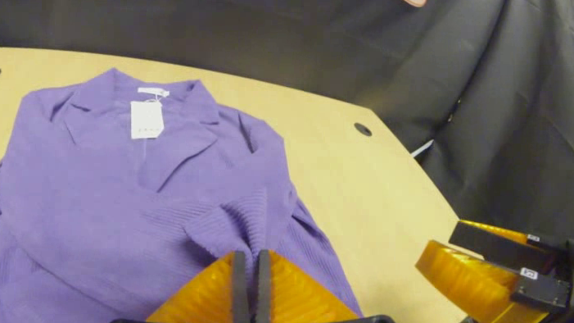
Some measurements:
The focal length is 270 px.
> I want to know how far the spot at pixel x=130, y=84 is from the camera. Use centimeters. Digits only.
39.7
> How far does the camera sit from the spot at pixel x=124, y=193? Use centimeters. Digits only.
23.4
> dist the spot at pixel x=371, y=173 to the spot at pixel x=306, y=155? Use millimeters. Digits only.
154
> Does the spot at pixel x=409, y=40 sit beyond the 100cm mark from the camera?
No
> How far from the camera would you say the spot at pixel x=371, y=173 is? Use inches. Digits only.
20.7
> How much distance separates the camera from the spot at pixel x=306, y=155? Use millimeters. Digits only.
479
